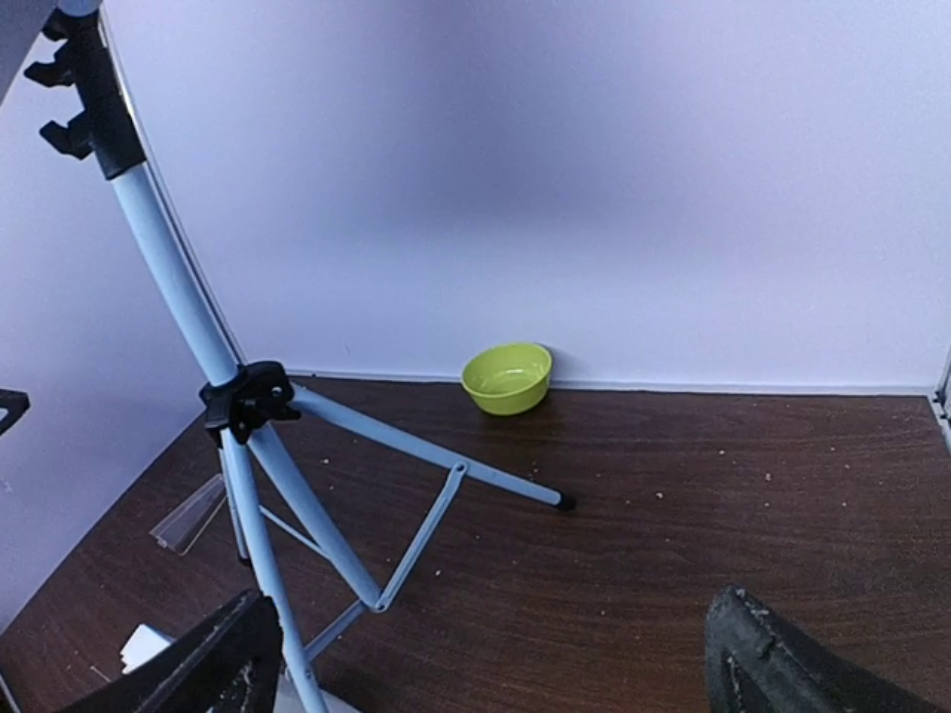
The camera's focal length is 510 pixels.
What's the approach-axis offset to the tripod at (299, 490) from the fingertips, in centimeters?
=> 18.5 cm
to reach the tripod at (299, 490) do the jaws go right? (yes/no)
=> no
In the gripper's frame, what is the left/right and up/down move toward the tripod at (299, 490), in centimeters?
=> 12.3 cm to the left; 12.1 cm down
